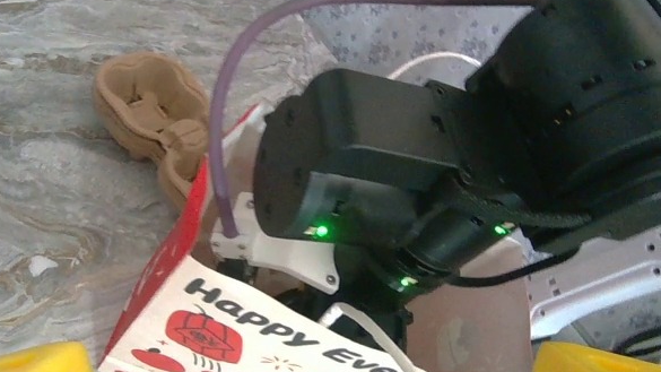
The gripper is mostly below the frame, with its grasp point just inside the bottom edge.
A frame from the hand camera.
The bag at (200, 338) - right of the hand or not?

No

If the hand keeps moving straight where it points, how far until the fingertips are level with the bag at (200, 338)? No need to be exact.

12 cm

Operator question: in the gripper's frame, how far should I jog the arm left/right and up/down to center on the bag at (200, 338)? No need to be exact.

Left: 6 cm / down: 10 cm

